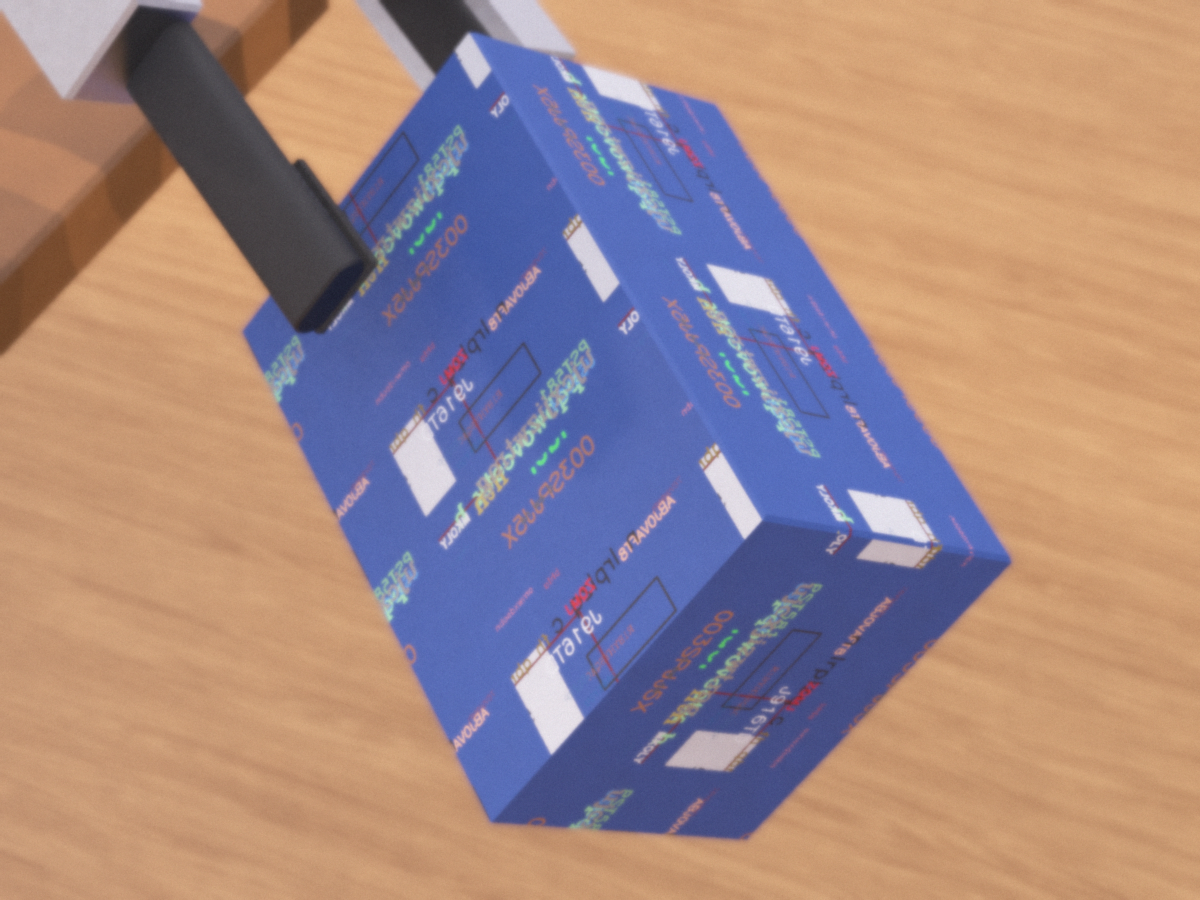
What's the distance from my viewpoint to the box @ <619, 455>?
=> 56.4 cm or so.
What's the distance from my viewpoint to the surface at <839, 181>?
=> 209.0 cm or so.
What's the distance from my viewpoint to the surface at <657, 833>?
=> 60.3 cm or so.
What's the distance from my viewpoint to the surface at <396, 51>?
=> 70.4 cm or so.
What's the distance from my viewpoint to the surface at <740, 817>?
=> 61.2 cm or so.
